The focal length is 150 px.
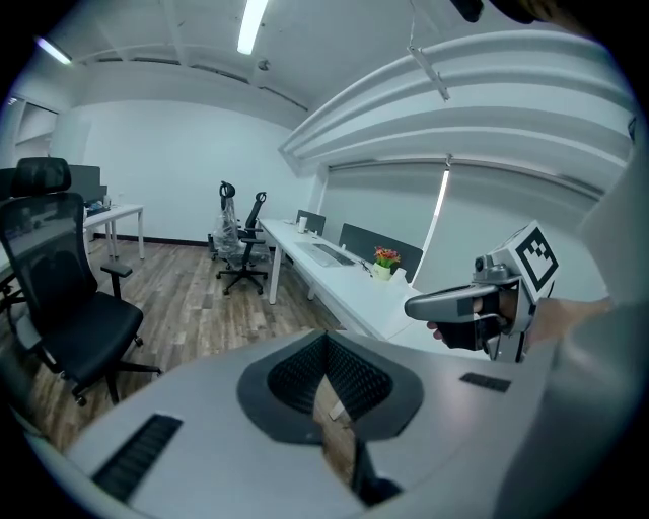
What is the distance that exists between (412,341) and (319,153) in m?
2.67

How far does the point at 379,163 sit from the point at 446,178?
75.8 cm

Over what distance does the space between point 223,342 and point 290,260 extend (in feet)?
6.81

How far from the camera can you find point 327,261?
963 millimetres

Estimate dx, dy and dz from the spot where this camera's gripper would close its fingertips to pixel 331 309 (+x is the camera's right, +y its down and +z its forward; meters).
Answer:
(0.075, 0.573, 1.643)

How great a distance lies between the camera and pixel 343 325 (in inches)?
60.41

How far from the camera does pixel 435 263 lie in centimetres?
103.5

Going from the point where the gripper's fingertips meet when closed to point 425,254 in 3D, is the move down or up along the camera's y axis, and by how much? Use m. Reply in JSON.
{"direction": "up", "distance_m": 0.068}

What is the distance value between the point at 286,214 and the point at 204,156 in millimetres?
1824

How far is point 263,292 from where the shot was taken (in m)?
1.72

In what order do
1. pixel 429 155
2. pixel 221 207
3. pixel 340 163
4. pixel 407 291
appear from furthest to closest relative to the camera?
pixel 340 163, pixel 221 207, pixel 429 155, pixel 407 291

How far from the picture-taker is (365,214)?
1.67 m

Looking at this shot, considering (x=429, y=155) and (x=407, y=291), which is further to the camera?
(x=429, y=155)

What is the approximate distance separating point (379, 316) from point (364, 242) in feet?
2.61

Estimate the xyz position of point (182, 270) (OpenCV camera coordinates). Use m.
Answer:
(-1.845, 0.175, 1.570)

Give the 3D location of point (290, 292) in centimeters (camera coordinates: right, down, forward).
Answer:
(-43.1, 46.0, 191.6)

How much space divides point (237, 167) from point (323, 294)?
2535 millimetres

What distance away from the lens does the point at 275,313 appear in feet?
4.78

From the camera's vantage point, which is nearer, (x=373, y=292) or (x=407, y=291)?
(x=373, y=292)

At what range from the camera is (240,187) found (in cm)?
237.9

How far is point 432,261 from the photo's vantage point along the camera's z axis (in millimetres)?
1057

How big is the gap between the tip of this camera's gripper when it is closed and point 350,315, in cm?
50.2

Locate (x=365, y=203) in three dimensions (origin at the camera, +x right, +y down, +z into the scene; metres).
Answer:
(0.474, -0.613, 1.668)

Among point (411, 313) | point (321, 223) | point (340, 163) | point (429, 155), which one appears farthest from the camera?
point (340, 163)

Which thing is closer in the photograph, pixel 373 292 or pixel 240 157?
pixel 373 292

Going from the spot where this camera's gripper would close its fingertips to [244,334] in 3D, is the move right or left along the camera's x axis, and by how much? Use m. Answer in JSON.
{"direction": "left", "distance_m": 0.662}

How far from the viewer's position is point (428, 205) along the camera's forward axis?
1.09m
